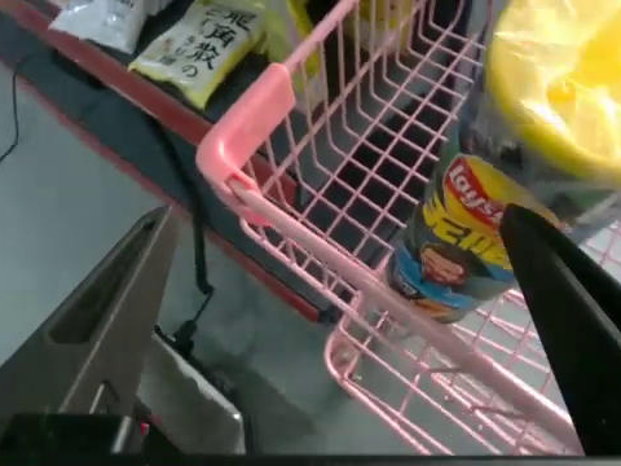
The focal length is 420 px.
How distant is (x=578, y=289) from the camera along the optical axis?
0.286 feet

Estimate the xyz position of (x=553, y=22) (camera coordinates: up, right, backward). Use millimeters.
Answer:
(51, 58, -103)

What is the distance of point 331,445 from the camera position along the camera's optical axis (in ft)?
2.627

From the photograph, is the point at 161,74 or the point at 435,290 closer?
the point at 435,290

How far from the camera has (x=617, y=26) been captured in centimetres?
10.0

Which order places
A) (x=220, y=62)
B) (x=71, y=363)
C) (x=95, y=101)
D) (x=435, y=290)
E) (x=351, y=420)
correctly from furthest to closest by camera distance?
(x=95, y=101) → (x=351, y=420) → (x=220, y=62) → (x=435, y=290) → (x=71, y=363)

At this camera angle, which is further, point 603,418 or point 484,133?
point 484,133

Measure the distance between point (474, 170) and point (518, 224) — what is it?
0.082 feet

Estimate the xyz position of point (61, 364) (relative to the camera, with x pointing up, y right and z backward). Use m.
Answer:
(-0.022, -0.041, -0.069)

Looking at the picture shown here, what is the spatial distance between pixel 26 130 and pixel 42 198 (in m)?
0.255

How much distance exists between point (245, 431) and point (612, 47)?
25.26 inches

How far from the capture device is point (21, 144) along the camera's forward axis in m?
1.177

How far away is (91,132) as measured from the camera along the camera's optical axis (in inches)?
40.83

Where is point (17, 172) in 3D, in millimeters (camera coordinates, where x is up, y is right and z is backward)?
(164, -801, -1140)

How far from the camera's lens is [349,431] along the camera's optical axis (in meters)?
0.796

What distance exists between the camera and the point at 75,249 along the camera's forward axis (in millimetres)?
1020

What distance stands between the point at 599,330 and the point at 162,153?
986mm

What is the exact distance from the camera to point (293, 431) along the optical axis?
2.662 ft

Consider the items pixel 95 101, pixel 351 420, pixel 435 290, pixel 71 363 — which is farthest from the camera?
pixel 95 101

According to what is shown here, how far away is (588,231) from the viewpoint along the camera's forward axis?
130 millimetres

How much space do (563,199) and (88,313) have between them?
118mm

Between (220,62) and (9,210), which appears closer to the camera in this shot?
(220,62)

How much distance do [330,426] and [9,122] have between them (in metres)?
1.218
